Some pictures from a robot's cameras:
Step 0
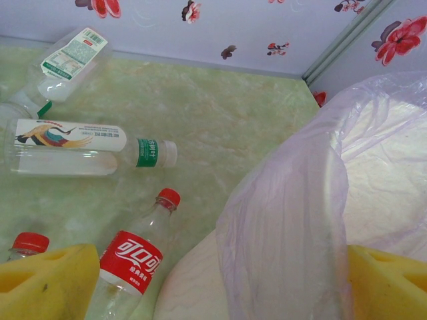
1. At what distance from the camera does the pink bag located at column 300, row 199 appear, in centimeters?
~10.2 cm
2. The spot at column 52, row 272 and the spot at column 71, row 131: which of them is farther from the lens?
the spot at column 71, row 131
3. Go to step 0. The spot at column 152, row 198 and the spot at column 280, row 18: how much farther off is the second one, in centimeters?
~20.0 cm
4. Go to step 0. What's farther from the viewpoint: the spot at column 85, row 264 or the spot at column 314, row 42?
the spot at column 314, row 42
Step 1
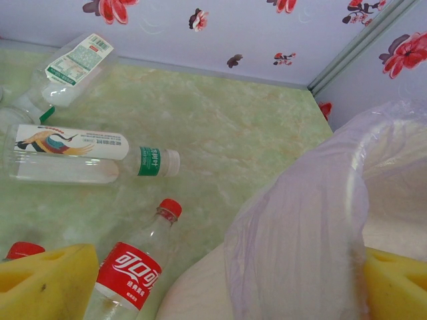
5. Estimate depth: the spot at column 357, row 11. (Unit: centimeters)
~59.6 cm
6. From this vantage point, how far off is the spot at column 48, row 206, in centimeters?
~31.8 cm
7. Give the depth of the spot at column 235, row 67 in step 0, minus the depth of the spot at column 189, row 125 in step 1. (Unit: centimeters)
17.4 cm
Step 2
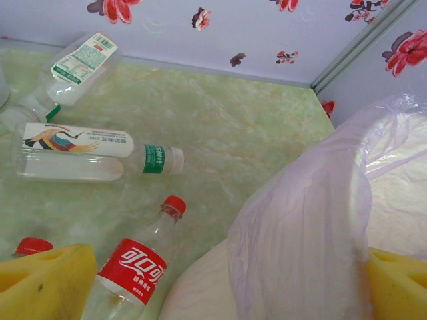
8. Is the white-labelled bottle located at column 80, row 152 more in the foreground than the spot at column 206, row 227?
yes
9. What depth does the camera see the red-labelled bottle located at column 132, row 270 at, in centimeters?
~26.8 cm
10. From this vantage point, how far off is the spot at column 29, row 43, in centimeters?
~43.4 cm
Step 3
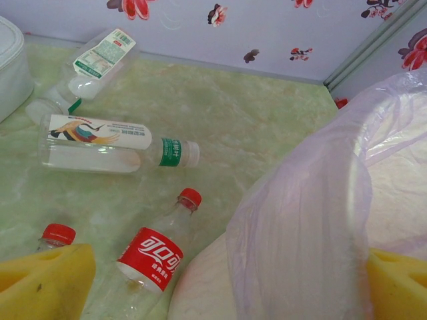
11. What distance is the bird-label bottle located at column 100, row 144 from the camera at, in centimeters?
~31.5 cm
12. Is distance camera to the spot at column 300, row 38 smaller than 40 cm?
no
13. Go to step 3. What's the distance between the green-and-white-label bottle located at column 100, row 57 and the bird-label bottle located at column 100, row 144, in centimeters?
~15.7 cm
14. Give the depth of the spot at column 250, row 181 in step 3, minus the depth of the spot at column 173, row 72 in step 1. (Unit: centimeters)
-7.4 cm
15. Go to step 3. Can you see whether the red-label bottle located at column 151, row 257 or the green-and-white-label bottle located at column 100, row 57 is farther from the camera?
the green-and-white-label bottle
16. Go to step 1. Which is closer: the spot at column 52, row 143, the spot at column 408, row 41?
the spot at column 52, row 143
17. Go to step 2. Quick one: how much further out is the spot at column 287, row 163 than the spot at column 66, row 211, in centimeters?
~22.2 cm
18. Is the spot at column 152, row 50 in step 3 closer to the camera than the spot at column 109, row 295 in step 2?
no
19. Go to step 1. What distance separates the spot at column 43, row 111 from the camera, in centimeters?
~34.9 cm
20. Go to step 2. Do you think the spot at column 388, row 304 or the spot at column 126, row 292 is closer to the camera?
the spot at column 388, row 304
